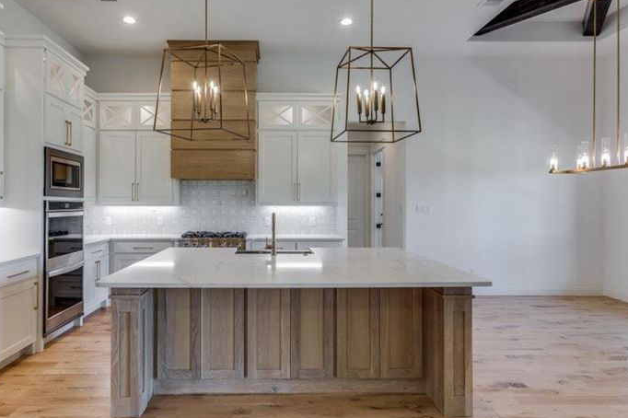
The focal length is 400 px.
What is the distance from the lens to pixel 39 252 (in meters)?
3.36

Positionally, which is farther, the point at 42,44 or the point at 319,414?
the point at 42,44

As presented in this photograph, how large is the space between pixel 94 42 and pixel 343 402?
4944 millimetres

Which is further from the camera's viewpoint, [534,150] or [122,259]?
[534,150]

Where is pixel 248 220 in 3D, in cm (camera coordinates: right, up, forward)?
(-92, -15, 544)

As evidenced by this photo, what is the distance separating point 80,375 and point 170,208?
2694mm

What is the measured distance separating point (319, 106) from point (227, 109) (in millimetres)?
1187

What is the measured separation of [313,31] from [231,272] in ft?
11.4

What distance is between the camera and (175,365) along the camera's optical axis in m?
2.68

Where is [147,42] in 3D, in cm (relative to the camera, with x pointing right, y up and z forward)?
(-211, 211, 484)

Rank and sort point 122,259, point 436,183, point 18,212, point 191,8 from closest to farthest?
point 18,212, point 191,8, point 122,259, point 436,183

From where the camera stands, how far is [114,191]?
4.97m

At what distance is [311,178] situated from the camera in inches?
206

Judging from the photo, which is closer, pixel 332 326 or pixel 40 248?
pixel 332 326

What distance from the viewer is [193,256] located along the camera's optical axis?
3007mm

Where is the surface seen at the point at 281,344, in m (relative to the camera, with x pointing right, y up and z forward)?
(-0.23, -0.92, 2.76)

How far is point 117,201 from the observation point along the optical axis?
4988 mm

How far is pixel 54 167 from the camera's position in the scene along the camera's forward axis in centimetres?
352

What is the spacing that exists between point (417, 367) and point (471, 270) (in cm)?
340

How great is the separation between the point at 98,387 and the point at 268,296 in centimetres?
144

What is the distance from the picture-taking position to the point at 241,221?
5429mm

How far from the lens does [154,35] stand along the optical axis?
462 centimetres

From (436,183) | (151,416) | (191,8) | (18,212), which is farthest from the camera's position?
(436,183)
